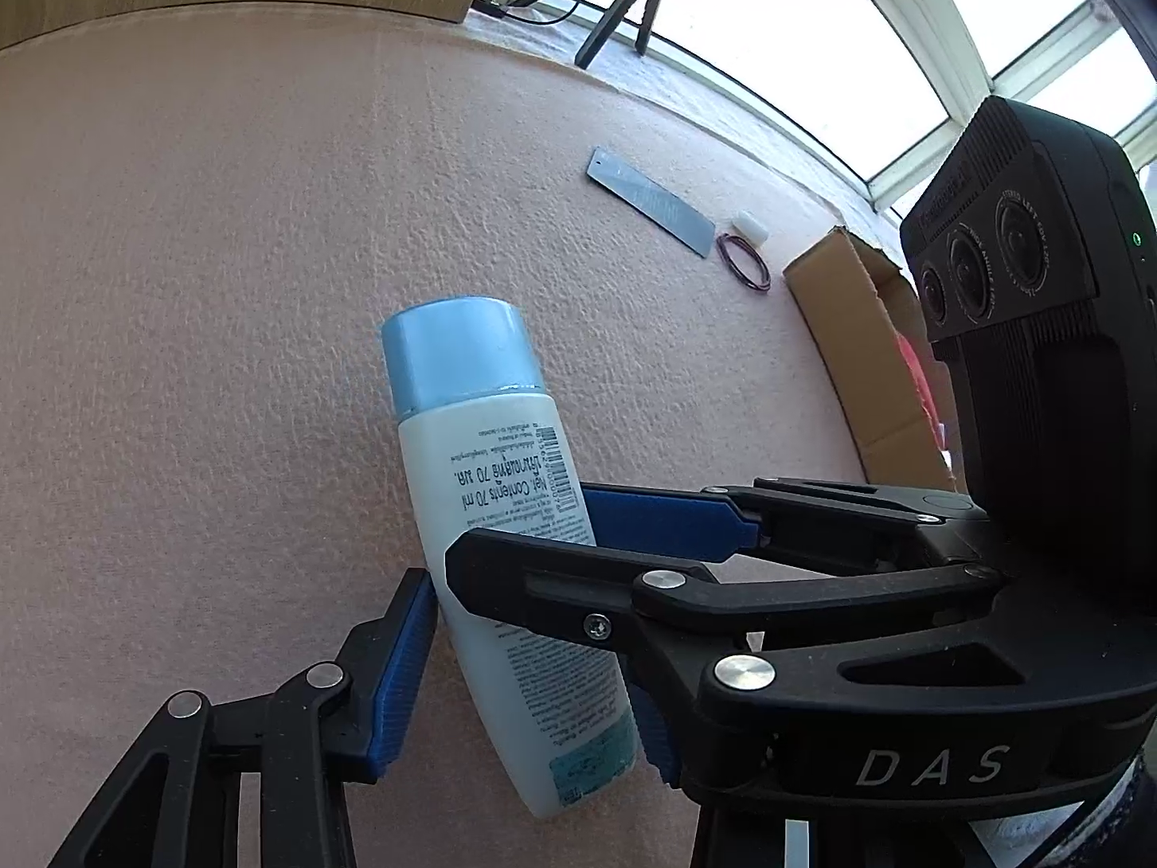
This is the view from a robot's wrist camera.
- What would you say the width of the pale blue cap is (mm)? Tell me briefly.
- 39 millimeters or so.
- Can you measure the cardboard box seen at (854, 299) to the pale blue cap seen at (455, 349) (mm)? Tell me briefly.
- Close to 300 millimeters.
